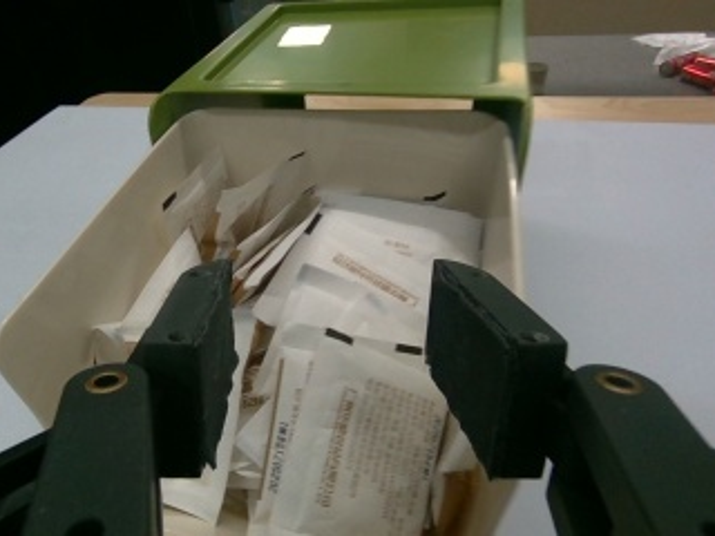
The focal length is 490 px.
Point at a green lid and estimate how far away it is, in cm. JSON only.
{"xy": [412, 48], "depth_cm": 20.8}
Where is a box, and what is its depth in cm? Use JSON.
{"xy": [410, 155], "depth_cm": 19.4}
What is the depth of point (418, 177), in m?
0.198
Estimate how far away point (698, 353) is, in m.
0.223
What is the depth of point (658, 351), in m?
0.227
